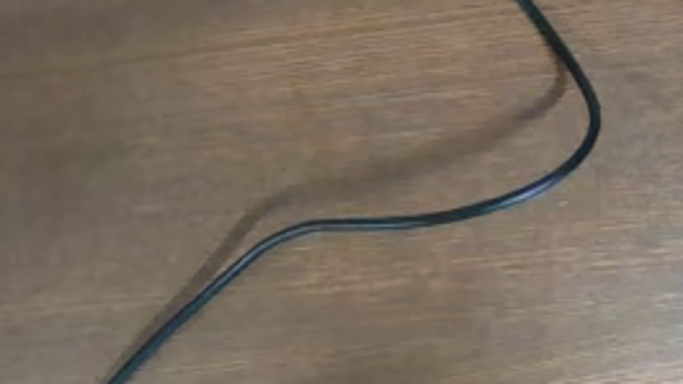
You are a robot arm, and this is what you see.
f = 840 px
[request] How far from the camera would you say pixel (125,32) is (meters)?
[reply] 0.38 m
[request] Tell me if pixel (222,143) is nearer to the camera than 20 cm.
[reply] no
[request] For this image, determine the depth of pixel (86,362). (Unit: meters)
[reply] 0.36 m
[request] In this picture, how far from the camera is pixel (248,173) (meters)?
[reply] 0.36 m
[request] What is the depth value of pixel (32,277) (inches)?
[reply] 15 in
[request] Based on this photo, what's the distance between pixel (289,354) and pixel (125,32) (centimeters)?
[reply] 16 cm
